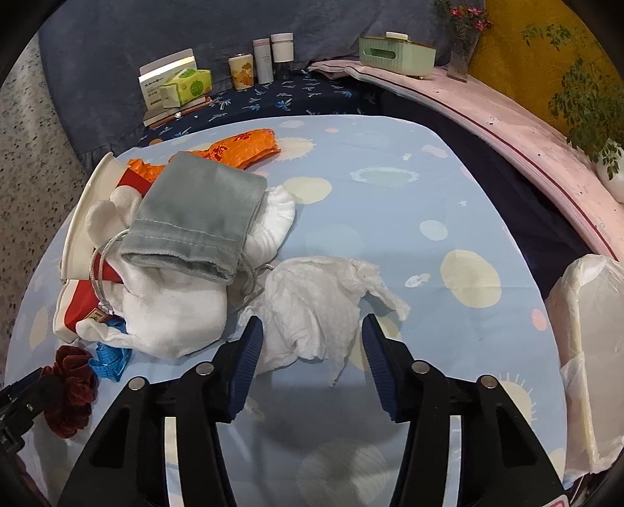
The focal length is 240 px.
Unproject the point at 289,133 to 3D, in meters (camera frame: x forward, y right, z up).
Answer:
(0.299, -0.034, 0.177)

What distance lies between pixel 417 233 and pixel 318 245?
0.079 m

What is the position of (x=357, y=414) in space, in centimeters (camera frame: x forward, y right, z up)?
(10.6, 2.3, -7.9)

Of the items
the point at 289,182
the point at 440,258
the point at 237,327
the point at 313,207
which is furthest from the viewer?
the point at 289,182

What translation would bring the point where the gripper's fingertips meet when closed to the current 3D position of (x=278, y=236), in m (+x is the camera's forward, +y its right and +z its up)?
(0.044, -0.027, 0.055)

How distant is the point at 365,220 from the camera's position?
18.9cm

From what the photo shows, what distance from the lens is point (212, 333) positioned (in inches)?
4.84

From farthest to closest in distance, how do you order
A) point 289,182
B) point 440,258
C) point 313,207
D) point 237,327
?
point 289,182 → point 313,207 → point 440,258 → point 237,327

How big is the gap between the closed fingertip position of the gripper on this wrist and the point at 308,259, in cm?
3.9

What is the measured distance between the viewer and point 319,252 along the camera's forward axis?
6.72 inches

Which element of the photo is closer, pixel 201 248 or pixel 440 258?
pixel 201 248

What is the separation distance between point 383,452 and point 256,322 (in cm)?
9.4

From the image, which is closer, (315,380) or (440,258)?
(315,380)

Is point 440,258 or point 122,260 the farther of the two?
point 440,258

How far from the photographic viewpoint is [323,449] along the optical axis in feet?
0.314

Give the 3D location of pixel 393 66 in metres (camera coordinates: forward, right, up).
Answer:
(0.443, 0.205, 0.503)

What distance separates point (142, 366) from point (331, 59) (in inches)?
42.30

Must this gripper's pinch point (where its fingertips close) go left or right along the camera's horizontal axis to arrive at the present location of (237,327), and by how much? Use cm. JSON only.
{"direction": "left", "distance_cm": 4.7}

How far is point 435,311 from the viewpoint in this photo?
138mm

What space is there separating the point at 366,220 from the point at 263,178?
0.283 feet

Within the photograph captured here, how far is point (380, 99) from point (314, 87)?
0.207 meters

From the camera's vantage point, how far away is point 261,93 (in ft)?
1.962

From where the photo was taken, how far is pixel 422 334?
130 millimetres

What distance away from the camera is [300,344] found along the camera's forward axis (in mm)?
117

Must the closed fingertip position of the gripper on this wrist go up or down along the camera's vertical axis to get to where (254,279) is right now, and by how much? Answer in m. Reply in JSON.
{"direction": "up", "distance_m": 0.026}

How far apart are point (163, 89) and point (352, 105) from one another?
0.565 m

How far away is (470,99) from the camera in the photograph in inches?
15.73
